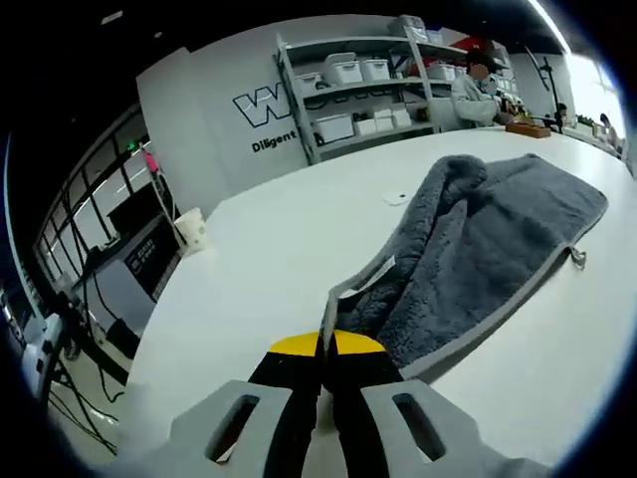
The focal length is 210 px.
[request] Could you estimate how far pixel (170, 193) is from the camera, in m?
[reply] 1.87
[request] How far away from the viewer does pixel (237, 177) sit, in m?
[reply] 2.27
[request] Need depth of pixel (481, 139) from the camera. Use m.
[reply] 0.64
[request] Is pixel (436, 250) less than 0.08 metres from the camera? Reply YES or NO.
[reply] NO
